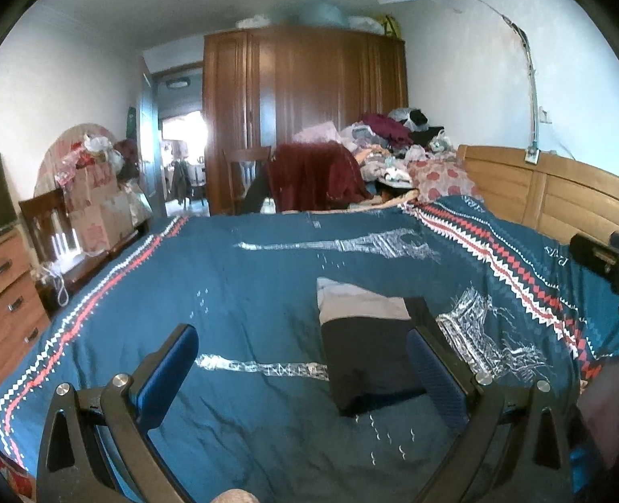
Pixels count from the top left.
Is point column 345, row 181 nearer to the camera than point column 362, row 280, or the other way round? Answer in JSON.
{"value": "point column 362, row 280"}
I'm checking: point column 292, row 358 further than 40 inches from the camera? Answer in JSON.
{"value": false}
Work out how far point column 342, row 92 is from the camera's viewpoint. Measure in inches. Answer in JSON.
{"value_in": 81.1}
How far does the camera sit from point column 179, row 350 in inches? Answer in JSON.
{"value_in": 3.3}
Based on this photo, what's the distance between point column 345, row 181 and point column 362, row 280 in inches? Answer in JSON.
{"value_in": 44.2}
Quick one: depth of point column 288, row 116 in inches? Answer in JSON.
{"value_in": 83.2}
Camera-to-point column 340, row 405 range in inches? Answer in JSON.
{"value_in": 13.9}
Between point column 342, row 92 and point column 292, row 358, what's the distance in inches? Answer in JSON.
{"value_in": 95.1}
